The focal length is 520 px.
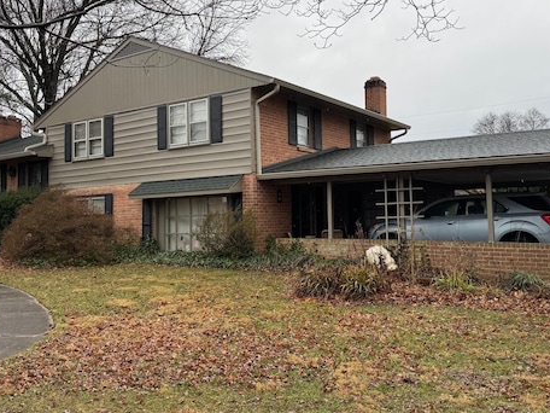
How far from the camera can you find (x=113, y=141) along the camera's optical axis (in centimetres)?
1779

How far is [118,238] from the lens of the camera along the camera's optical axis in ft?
54.2

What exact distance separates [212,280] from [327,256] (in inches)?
121

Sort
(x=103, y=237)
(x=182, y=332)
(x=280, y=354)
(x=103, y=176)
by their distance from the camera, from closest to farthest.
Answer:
1. (x=280, y=354)
2. (x=182, y=332)
3. (x=103, y=237)
4. (x=103, y=176)

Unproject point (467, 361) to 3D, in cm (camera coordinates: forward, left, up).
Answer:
(574, -214, -172)

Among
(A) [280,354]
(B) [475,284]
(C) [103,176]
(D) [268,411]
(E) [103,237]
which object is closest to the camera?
(D) [268,411]

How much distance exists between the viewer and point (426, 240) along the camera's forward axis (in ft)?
38.2

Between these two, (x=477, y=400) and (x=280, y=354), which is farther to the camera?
(x=280, y=354)

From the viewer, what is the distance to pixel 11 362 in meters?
5.91

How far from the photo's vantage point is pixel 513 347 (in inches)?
246

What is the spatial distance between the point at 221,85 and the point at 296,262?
568 cm

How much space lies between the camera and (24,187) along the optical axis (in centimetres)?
1896

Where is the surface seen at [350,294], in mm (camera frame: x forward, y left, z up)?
(9209, -1347, -1550)

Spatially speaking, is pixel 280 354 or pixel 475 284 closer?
pixel 280 354

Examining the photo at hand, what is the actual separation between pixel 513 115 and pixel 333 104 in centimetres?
4728

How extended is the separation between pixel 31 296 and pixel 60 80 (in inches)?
832

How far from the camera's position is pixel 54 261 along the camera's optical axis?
14082 mm

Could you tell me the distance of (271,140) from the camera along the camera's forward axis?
14.7 meters

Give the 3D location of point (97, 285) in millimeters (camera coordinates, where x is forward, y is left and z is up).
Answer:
(11237, 3781, -1672)

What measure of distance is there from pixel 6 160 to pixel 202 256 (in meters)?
11.0

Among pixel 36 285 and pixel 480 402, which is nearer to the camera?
pixel 480 402

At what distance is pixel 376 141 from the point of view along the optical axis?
67.3 feet

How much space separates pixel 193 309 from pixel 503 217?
275 inches
